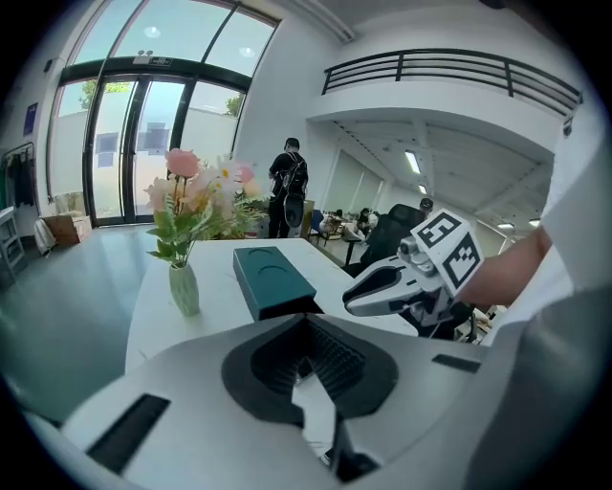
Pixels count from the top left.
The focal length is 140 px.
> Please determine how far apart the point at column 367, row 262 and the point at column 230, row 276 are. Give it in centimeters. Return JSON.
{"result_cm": 132.9}
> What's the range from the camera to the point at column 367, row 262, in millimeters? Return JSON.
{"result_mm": 1409}
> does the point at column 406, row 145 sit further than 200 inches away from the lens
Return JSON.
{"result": false}
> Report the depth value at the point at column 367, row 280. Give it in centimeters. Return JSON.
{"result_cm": 21.6}
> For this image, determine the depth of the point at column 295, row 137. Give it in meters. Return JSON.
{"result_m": 2.523}
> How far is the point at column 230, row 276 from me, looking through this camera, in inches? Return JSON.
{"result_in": 16.1}
